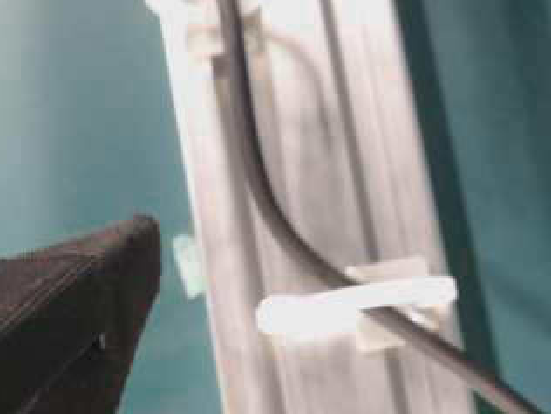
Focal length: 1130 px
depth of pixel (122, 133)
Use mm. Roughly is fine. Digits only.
317
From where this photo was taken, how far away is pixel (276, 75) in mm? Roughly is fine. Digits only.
289
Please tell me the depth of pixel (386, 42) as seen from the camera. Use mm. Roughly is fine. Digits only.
289
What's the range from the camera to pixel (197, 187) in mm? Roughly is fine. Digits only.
287
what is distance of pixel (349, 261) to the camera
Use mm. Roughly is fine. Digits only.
279
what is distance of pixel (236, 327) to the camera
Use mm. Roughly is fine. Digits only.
279
